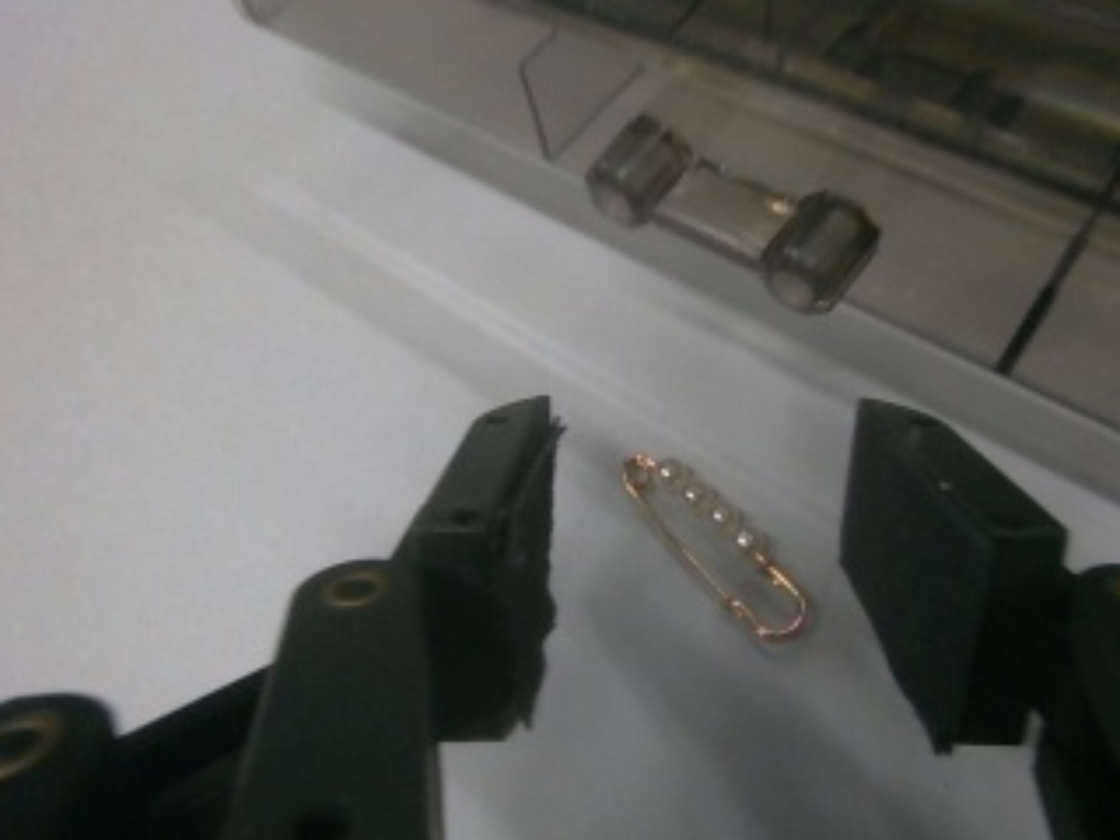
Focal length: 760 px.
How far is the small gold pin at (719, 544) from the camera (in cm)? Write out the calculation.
True size ≈ 3.9 cm
Edge pixels: (639, 455), (800, 634)
Apparent size = √((800 - 639)² + (634 - 455)²) = 241 px
Depth = focal length × true size / apparent size = 760 × 3.9 / 241 = 12.3 cm
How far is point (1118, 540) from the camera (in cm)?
11.5
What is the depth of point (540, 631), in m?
0.086
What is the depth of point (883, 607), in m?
0.085
